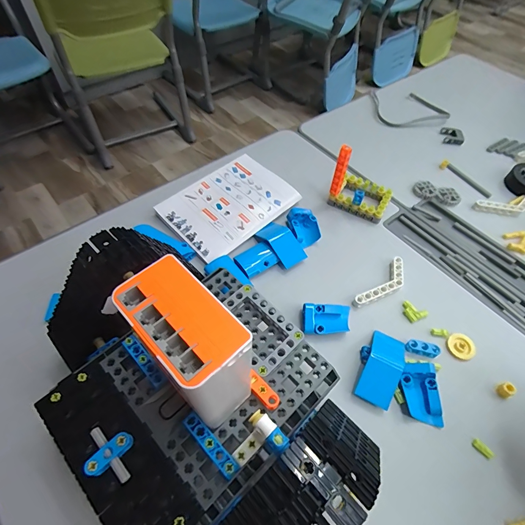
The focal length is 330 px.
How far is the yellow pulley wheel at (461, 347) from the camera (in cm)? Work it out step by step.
Endpoints: (446, 347), (475, 347)
Physical size ≈ 2.9 cm
Size in pixels = 475 - 446 = 29 px
Distance from the camera = focal length * physical size / size in pixels = 330 * 2.9 / 29 = 33.0 cm
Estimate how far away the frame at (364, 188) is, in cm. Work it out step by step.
Endpoints: (334, 173), (391, 197)
Physical size ≈ 7.6 cm
Size in pixels = sqrt((391 - 334)^2 + (197 - 173)^2) = 62 px
Distance from the camera = focal length * physical size / size in pixels = 330 * 7.6 / 62 = 40.5 cm
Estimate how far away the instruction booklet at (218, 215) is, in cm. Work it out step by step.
Endpoints: (181, 238), (270, 171)
Physical size ≈ 14.1 cm
Size in pixels = sqrt((270 - 181)^2 + (238 - 171)^2) = 111 px
Distance from the camera = focal length * physical size / size in pixels = 330 * 14.1 / 111 = 41.9 cm
